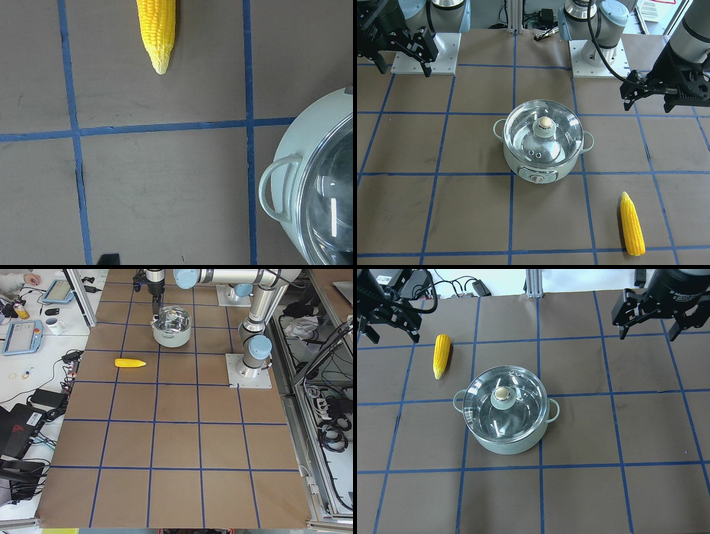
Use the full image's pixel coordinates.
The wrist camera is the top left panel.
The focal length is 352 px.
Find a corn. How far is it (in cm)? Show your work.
Pixel: (155, 2)
Opposite edges: (138, 12), (177, 10)
Size in the image = √((177 - 138)² + (12 - 10)²) = 39 px
Real size ≈ 4.8 cm
Depth = focal length × real size / size in the image = 352 × 4.8 / 39 = 43.3 cm
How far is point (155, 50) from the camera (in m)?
0.431
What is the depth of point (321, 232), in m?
0.446
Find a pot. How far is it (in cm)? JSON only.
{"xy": [309, 133], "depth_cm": 38.4}
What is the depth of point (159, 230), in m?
0.504
